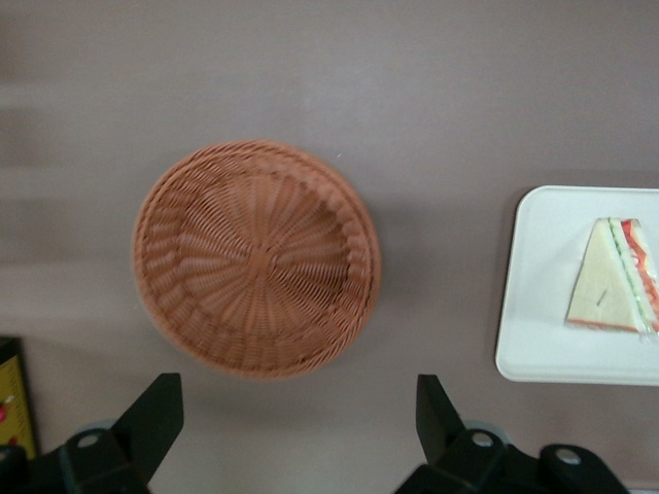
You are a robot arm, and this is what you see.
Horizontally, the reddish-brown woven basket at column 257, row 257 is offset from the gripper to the left.
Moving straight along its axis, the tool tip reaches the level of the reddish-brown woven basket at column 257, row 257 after 0.348 m.
